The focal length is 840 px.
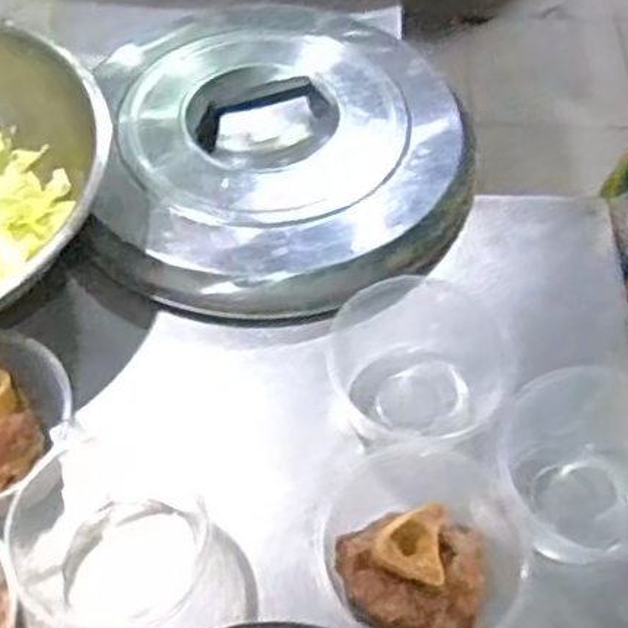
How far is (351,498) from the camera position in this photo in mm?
693

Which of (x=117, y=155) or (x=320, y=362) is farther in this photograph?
(x=117, y=155)

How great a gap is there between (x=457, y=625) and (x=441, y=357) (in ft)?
0.77

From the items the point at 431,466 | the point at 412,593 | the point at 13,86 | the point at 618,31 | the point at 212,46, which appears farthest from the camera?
the point at 618,31

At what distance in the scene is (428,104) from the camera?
0.87 metres

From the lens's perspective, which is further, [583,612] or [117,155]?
[117,155]

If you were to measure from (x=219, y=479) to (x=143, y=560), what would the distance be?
0.09 m

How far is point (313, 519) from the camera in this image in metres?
0.68

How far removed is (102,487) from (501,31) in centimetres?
184.5

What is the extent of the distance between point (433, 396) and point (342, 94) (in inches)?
13.53

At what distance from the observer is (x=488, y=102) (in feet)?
7.43

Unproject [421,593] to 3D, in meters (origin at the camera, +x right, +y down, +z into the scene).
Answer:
(0.077, 0.203, 0.615)

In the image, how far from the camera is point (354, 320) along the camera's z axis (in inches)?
26.61

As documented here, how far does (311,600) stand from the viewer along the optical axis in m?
0.65

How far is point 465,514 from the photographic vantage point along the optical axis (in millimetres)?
693

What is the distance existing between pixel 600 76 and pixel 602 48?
0.07m

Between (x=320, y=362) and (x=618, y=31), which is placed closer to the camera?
(x=320, y=362)

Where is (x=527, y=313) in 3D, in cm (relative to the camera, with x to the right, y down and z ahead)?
(19.6, -0.1, 78.1)

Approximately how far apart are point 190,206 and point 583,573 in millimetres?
463

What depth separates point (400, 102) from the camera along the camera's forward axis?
2.867 feet

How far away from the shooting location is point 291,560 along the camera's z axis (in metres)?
0.67

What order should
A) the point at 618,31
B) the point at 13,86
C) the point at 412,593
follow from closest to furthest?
the point at 412,593
the point at 13,86
the point at 618,31

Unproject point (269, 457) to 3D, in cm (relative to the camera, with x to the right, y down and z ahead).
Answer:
(-3.8, 12.2, 70.9)
